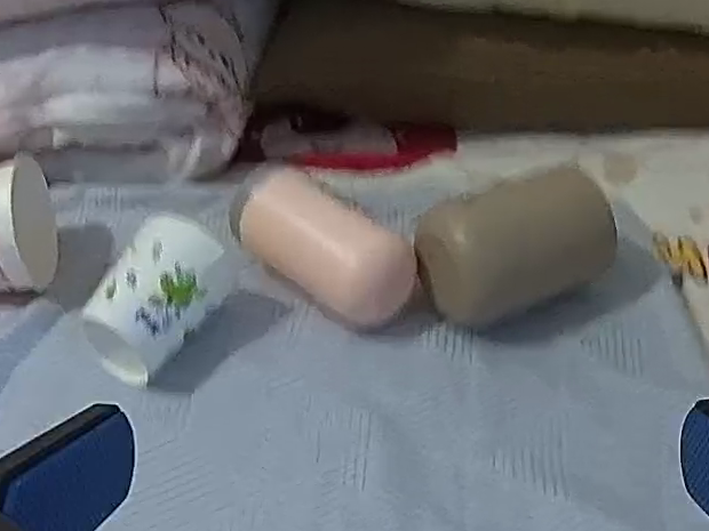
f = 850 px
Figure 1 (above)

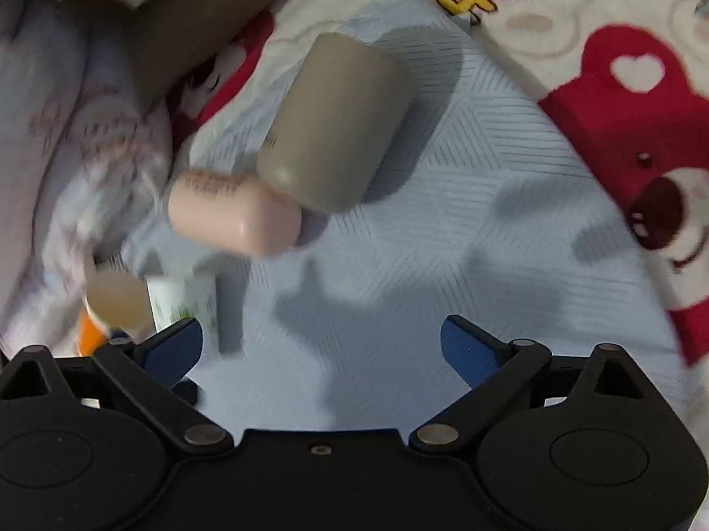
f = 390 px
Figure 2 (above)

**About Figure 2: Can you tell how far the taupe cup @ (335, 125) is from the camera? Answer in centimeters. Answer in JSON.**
{"result_cm": 22.3}

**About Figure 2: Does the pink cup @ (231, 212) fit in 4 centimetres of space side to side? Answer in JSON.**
{"result": false}

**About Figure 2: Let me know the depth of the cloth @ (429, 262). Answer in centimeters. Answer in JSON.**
{"result_cm": 24.8}

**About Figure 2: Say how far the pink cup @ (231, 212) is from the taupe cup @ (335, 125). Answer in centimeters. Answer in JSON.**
{"result_cm": 10.1}

